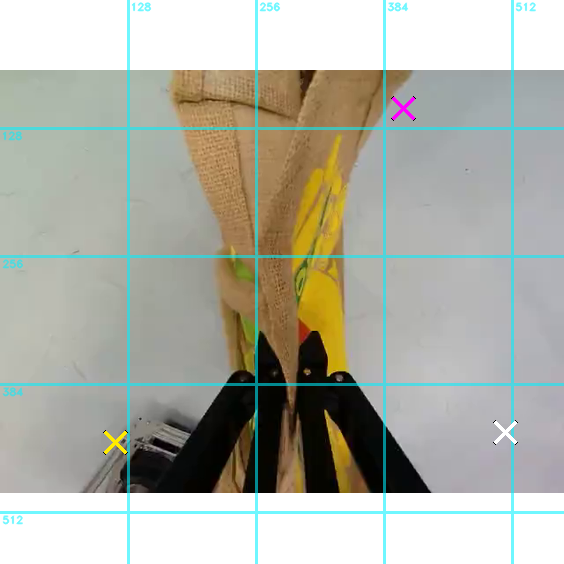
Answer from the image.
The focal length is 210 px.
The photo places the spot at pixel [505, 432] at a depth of 597mm.
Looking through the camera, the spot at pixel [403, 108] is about 379mm away.
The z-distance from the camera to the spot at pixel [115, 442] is 569mm.
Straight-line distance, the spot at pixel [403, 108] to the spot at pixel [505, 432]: 890mm.
